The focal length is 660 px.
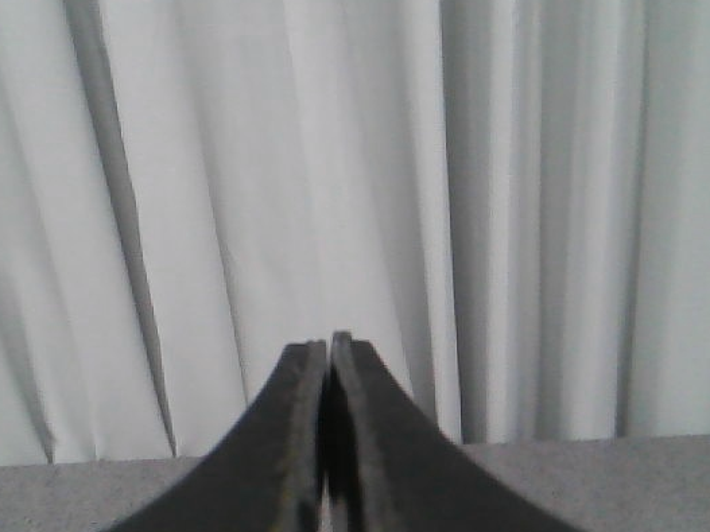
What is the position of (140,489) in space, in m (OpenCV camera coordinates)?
(-0.223, 0.232, 0.697)

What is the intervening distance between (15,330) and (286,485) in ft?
2.442

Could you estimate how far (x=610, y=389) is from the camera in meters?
0.763

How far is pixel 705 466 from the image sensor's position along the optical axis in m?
0.706

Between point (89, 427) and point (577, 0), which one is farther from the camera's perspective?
point (89, 427)

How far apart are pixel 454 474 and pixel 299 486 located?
17mm

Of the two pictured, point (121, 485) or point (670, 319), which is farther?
point (670, 319)

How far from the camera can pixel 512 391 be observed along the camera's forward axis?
766 millimetres

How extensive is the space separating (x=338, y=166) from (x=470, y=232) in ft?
0.554

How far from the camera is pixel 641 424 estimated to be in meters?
0.802

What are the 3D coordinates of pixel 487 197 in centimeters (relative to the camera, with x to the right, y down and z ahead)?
(14.0, -7.3, 70.6)

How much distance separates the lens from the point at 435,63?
25.23 inches

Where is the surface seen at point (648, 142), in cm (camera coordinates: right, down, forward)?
(31.3, -13.3, 72.0)

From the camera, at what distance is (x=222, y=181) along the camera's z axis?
0.683m

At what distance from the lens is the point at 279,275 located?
27.97 inches

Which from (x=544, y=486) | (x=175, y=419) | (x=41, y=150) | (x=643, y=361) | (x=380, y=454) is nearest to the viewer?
(x=380, y=454)

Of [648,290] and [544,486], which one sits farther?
[648,290]

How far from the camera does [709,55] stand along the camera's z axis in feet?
2.177

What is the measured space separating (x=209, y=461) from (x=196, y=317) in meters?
0.637

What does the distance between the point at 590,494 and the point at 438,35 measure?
468 mm

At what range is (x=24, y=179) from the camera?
0.662 m

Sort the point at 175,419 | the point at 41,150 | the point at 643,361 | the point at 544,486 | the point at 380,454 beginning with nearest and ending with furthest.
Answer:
the point at 380,454
the point at 41,150
the point at 544,486
the point at 175,419
the point at 643,361

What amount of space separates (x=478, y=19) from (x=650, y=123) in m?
0.217
